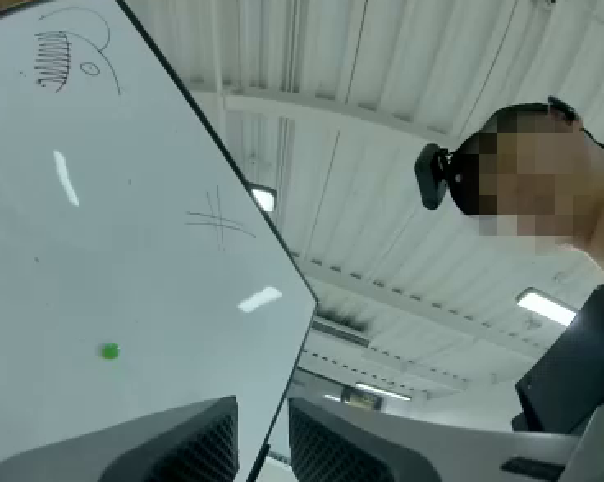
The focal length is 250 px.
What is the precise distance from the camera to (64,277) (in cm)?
27.4

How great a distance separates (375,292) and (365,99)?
1.977 m

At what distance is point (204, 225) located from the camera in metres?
0.537

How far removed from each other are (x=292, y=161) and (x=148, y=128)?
5.311 ft

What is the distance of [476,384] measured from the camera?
10.818 feet

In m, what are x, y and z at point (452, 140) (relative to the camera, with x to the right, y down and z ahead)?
(0.961, -0.659, 1.469)

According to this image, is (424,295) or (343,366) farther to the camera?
(343,366)

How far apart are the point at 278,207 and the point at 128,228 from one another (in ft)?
6.736

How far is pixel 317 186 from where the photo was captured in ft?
6.843

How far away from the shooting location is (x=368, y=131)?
1.489 meters

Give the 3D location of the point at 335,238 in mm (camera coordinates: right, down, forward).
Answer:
(334, -27, 2470)

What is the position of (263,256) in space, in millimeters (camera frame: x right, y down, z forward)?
(-112, 45, 714)

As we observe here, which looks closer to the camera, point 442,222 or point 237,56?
point 237,56

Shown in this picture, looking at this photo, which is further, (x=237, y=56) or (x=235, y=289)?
(x=237, y=56)

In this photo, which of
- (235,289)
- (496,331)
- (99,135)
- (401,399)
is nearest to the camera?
(99,135)

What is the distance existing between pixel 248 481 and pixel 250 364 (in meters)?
0.417

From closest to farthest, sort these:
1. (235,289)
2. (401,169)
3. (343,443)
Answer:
(343,443)
(235,289)
(401,169)

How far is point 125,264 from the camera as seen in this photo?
367mm

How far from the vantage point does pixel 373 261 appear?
8.290ft

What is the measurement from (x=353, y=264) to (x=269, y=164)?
1360 mm

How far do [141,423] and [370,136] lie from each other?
168.2 cm

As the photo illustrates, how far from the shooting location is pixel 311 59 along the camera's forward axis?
140.3 cm

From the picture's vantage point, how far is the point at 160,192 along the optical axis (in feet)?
1.456
